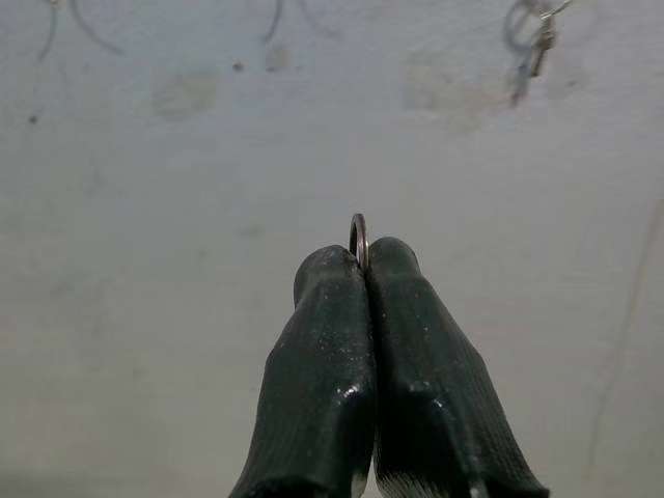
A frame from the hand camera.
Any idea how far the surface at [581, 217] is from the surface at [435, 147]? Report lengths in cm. Around 19.3 centimeters.
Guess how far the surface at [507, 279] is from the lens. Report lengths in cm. About 52.0 centimeters from the camera.
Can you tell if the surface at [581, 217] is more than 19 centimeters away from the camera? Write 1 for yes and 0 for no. 1
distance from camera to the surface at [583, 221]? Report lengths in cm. The camera is 48.1 centimeters from the surface at [583, 221].
